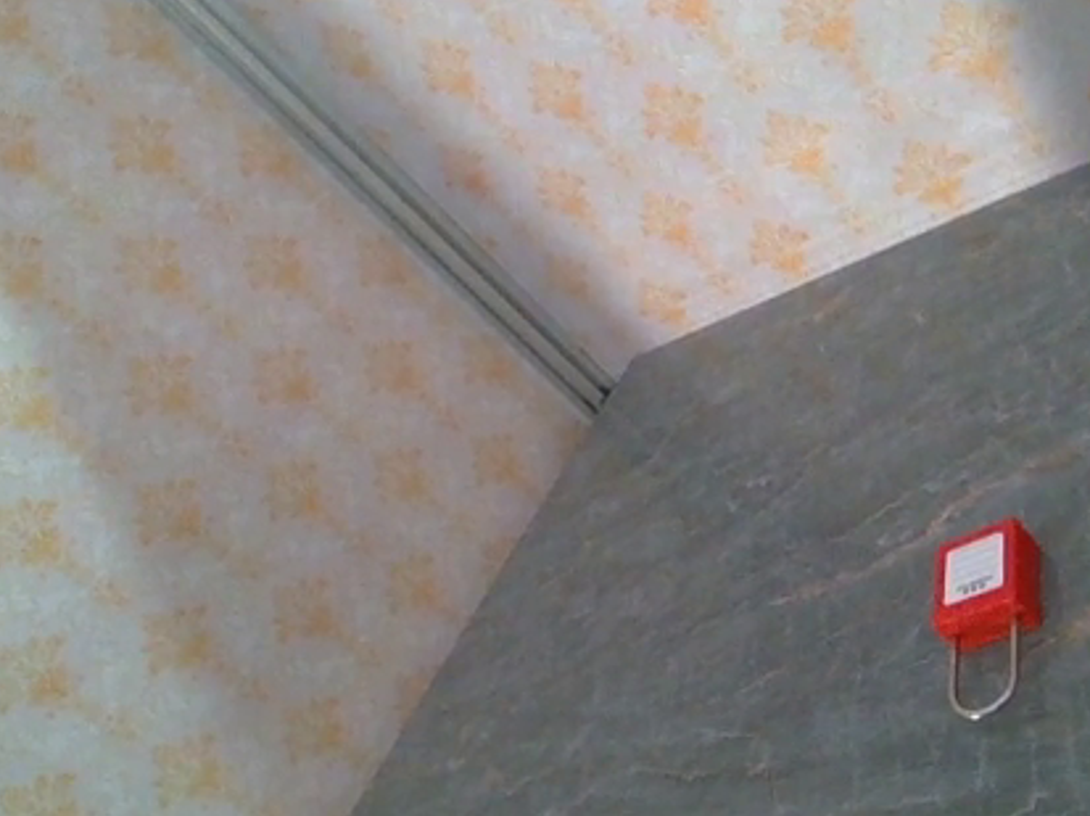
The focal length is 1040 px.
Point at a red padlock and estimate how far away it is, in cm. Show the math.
Pixel: (988, 603)
Edges: (988, 529), (988, 714)
Size in the image = 714 - 529 = 185 px
Real size ≈ 7.7 cm
Distance = focal length · real size / size in the image = 1040 · 7.7 / 185 = 43.3 cm
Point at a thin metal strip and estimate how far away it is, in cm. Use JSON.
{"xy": [560, 352], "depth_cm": 97.1}
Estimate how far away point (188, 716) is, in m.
0.746
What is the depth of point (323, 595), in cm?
82.1
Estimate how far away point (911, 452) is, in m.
0.543
